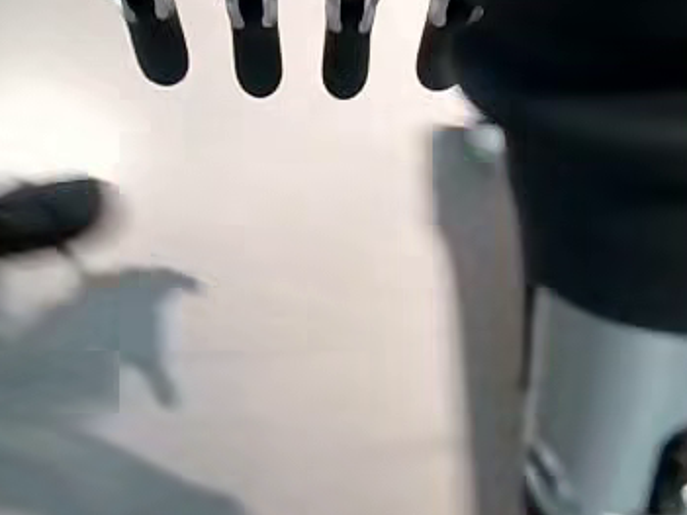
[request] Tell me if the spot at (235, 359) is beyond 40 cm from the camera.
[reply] yes
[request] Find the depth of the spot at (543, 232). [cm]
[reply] roughly 7.1 cm
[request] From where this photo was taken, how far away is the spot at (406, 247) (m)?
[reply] roughly 0.639 m
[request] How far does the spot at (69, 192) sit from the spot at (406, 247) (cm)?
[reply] roughly 32.7 cm
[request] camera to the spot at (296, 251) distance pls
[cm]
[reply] roughly 59.9 cm
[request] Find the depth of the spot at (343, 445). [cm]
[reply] roughly 59.6 cm
